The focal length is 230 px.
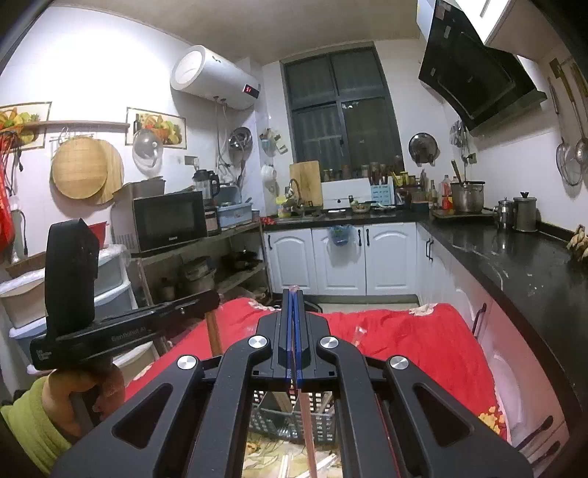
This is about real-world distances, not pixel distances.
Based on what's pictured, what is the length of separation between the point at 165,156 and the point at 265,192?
1054 mm

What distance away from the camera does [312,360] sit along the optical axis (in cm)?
7.5

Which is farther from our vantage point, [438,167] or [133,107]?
[438,167]

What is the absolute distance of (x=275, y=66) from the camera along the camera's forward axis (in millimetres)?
2104

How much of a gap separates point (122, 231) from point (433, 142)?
248.9 cm

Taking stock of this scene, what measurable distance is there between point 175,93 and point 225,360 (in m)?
2.041

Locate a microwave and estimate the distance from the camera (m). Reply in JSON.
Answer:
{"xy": [169, 221], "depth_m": 1.010}

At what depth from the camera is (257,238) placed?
6.404 feet

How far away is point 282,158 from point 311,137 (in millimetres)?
424

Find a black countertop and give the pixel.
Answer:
(522,257)

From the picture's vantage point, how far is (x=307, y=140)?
2.373m

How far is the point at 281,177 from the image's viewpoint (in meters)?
2.371

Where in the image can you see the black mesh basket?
(290, 419)

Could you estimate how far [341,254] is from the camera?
1.743 meters

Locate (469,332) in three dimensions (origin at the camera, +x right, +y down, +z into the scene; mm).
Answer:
(441, 228, 398)

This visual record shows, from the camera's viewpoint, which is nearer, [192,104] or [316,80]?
[192,104]

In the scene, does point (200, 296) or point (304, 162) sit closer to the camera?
point (200, 296)

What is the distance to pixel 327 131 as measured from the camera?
226.2 cm

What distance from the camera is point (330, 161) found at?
230.1 cm

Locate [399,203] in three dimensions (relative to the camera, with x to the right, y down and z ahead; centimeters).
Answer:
(100.4, -34.9, 192.2)
